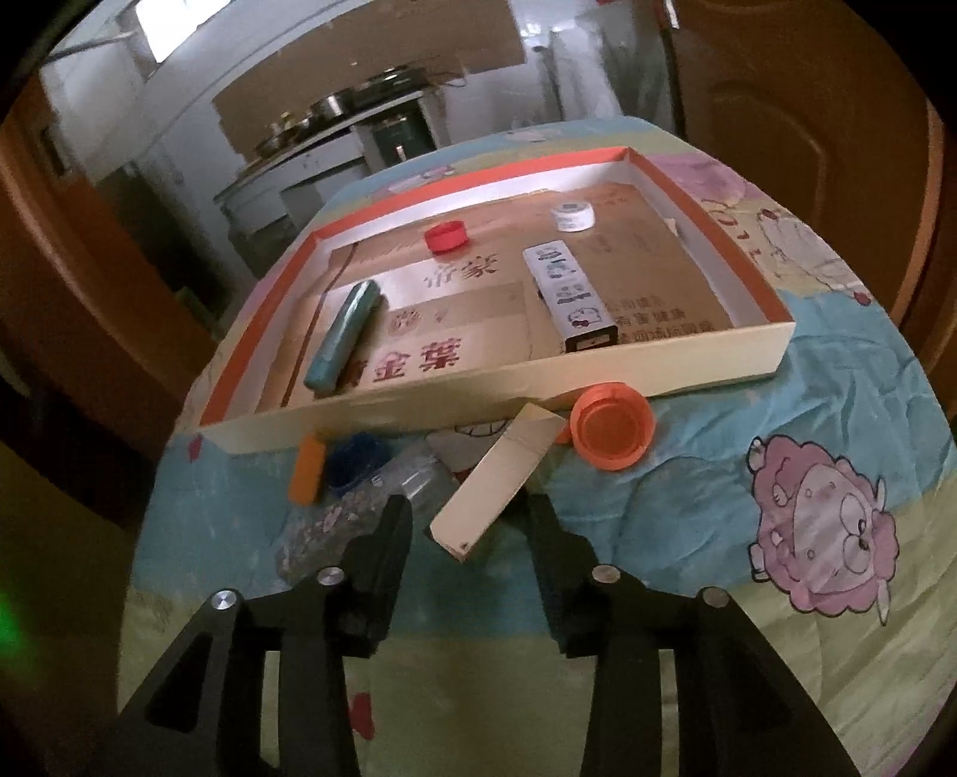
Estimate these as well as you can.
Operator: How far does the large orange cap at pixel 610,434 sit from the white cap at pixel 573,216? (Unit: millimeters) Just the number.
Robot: 153
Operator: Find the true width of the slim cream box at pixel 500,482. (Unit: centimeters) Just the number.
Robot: 1.6
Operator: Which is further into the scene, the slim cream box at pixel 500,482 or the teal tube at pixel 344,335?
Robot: teal tube
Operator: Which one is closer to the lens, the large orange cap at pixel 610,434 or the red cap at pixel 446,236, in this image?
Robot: large orange cap
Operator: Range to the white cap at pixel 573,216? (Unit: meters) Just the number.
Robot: 0.203
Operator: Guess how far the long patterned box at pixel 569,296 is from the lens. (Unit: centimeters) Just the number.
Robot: 16.3
